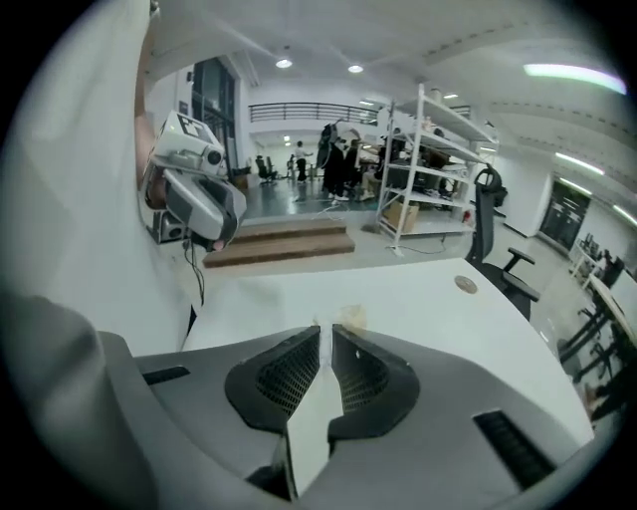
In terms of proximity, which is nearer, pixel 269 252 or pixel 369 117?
pixel 269 252

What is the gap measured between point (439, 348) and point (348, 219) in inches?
90.40

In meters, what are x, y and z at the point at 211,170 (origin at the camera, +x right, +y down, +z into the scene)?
(-0.139, -0.102, 0.145)

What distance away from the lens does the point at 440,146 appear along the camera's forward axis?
1586mm

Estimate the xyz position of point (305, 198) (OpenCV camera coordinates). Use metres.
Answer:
(-0.403, -1.111, 2.907)

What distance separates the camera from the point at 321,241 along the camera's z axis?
1.865 metres

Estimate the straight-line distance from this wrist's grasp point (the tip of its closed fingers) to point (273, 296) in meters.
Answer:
0.161

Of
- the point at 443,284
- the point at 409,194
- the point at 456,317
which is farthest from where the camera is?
the point at 409,194

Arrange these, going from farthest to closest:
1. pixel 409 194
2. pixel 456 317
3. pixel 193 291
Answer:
1. pixel 409 194
2. pixel 193 291
3. pixel 456 317

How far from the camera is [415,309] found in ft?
0.710

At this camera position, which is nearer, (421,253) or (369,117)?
(421,253)

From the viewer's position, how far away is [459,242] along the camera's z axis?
211.4cm

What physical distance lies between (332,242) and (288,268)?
634 mm

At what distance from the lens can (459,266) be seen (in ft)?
1.004

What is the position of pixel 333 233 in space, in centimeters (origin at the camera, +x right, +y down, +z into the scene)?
(11.9, -27.8, 202.1)

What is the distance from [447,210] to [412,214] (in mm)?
2124

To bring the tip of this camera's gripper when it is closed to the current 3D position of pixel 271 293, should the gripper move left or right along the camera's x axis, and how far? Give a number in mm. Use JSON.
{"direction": "left", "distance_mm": 87}

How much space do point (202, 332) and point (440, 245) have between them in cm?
269.3

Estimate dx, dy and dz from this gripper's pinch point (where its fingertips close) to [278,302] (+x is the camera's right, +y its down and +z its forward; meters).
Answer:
(-0.070, 0.026, 0.128)

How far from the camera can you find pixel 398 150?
5.701 ft

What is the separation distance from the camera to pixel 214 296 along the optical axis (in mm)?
234

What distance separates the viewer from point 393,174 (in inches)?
80.20

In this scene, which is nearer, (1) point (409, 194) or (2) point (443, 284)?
(2) point (443, 284)

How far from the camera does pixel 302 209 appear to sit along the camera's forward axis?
7.743 feet

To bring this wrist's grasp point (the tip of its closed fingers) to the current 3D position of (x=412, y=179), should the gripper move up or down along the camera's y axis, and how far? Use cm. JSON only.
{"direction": "up", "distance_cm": 93.0}

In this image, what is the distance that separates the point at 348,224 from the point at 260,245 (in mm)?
1377

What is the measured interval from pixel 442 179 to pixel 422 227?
1217 mm
